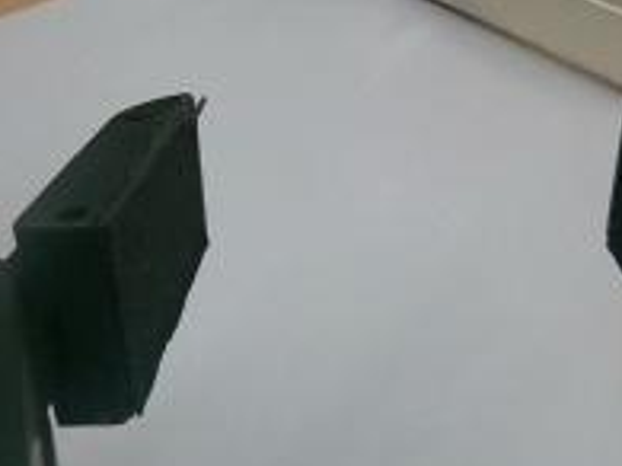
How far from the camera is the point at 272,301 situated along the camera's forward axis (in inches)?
11.13

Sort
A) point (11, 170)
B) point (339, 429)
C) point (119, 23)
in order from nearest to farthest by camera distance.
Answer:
point (339, 429)
point (11, 170)
point (119, 23)

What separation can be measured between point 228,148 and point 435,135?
110mm

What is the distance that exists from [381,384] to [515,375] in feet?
0.168

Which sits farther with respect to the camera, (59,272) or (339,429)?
(339,429)

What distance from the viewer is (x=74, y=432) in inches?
9.49

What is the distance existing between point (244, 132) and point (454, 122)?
0.115m

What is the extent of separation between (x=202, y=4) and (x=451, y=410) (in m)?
0.326

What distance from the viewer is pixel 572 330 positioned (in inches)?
10.90

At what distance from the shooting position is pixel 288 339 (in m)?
0.269

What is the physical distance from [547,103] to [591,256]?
121mm

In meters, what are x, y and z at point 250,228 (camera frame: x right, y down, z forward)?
(-0.026, -0.003, 0.312)

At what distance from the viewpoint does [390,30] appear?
1.469ft

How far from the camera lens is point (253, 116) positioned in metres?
0.372

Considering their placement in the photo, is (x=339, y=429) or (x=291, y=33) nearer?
(x=339, y=429)

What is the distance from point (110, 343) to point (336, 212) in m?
0.245

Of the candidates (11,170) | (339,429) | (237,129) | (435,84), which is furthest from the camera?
(435,84)

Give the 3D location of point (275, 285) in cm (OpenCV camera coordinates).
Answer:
(-1.4, 2.1, 28.9)

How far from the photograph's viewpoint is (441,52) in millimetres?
427

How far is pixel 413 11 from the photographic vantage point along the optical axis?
1.538 ft

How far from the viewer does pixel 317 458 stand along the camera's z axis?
0.237 meters

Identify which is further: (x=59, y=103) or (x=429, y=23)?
(x=429, y=23)

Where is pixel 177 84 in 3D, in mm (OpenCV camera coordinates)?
(-75, -84, 391)
